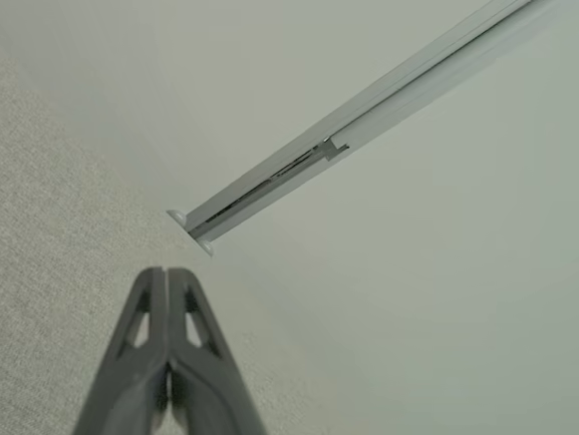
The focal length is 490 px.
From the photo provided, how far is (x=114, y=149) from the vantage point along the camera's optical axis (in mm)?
707

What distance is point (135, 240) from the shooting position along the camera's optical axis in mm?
330

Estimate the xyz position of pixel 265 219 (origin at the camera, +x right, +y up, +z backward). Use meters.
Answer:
(-0.041, -0.005, -0.804)

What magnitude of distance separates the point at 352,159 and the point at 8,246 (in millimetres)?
607

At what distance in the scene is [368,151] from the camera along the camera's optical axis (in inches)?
30.13

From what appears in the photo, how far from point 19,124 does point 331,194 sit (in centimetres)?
55.5

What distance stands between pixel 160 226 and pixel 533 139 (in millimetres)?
605

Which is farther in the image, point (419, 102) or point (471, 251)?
point (471, 251)

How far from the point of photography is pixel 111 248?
0.29m

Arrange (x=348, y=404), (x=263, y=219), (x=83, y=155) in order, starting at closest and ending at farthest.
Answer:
1. (x=83, y=155)
2. (x=348, y=404)
3. (x=263, y=219)

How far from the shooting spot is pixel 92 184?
32.7 centimetres

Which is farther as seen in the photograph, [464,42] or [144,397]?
[464,42]

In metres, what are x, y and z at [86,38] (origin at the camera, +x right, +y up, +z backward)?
(-0.269, 0.242, -0.625)

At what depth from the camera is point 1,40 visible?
1.988ft

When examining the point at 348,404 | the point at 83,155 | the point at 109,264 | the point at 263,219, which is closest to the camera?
the point at 109,264

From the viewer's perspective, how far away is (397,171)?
0.79 metres

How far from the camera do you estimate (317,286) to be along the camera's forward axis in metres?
0.88

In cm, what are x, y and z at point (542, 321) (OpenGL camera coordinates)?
(43.7, -18.6, -96.1)

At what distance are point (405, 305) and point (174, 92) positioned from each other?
0.54 meters

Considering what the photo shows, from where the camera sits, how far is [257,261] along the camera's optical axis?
84.2 centimetres

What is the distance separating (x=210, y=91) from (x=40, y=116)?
386 millimetres

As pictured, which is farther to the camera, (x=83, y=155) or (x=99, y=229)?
(x=83, y=155)

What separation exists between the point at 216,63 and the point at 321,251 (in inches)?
13.83
